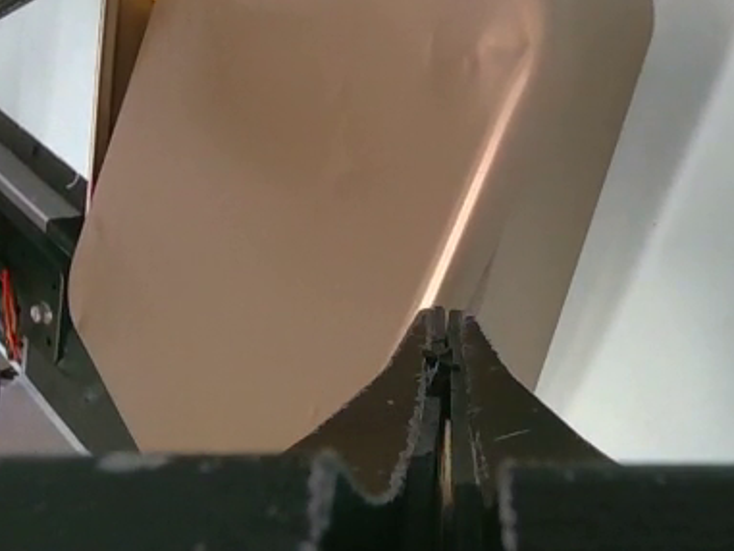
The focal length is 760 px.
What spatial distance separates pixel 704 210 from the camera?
7.75 inches

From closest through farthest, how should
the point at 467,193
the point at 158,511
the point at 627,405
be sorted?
the point at 158,511
the point at 467,193
the point at 627,405

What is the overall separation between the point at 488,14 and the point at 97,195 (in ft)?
0.650

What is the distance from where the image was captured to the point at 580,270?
0.746ft

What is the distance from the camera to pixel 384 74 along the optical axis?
17.5 cm

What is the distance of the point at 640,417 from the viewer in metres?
0.223

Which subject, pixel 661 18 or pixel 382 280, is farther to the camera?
pixel 661 18

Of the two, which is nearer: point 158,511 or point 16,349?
point 158,511

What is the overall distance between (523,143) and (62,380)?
0.410 meters

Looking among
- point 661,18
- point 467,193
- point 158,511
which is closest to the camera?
point 158,511

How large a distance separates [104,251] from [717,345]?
21.7cm

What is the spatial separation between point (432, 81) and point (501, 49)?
20 mm

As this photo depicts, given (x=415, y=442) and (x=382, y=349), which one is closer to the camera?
(x=415, y=442)

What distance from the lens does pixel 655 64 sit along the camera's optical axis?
19.9 cm

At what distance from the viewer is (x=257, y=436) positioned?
21.3 cm

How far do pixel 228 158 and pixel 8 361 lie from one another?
1.241ft

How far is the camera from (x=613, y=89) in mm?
192

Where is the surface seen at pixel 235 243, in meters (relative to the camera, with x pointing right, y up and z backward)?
(-0.037, 0.009, -0.224)

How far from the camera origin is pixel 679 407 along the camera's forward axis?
0.213 m

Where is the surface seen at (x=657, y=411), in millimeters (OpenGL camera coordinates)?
(87, -41, -218)

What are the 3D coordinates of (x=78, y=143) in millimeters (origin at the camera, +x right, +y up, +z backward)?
(-159, 74, -434)

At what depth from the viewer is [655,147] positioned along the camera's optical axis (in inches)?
8.02

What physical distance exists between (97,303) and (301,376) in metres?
0.129
